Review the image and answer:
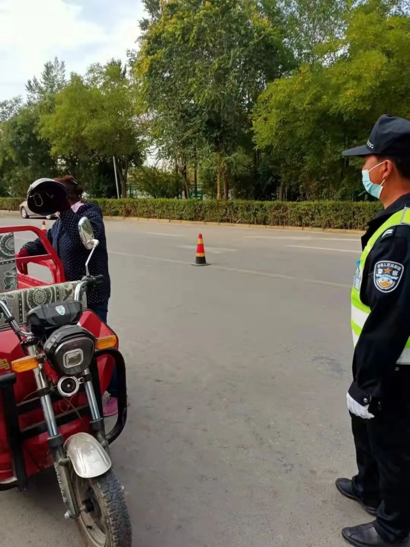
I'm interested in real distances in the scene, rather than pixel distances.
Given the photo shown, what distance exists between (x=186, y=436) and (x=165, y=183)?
2706 centimetres

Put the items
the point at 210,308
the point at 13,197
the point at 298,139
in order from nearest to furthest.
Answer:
the point at 210,308, the point at 298,139, the point at 13,197

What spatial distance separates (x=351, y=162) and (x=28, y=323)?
16.1 meters

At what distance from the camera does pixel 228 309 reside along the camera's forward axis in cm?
595

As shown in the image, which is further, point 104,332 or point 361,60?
point 361,60

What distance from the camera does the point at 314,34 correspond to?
17578mm

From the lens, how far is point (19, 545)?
2238mm

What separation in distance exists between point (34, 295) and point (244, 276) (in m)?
5.57

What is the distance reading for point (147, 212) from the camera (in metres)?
22.7

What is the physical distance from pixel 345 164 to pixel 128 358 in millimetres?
14842

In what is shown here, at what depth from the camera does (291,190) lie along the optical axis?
2148 centimetres

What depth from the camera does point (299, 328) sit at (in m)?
5.17

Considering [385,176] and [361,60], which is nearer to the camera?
[385,176]

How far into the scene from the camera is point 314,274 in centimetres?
789

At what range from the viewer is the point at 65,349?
1.98 metres

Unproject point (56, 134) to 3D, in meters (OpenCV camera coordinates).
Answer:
(-8.76, -8.19, 27.22)

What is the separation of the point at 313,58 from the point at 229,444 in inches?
668

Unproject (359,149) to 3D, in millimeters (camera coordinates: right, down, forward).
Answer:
(737, -589, 2201)

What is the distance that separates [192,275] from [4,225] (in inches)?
573

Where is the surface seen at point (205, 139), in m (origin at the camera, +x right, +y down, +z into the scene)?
(0.01, -5.55, 19.12)

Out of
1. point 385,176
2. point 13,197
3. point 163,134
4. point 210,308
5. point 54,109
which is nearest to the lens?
point 385,176

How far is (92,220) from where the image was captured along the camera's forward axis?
3334mm

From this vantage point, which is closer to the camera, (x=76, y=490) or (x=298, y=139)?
(x=76, y=490)
